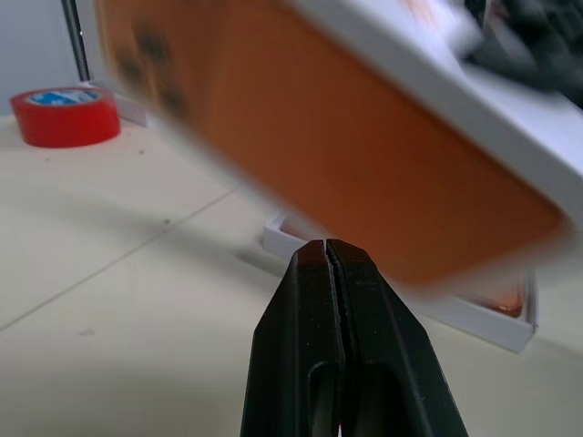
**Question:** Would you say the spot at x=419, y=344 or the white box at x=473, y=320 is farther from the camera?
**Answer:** I think the white box at x=473, y=320.

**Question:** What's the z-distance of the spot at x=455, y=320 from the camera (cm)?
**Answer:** Depth: 21.1 centimeters.

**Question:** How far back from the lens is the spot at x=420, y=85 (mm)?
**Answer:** Around 86 millimeters.

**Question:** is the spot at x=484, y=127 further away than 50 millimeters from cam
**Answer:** Yes.

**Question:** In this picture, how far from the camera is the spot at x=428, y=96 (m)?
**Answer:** The camera is 0.086 meters from the spot at x=428, y=96.

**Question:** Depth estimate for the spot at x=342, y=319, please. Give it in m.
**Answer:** Roughly 0.063 meters from the viewpoint.

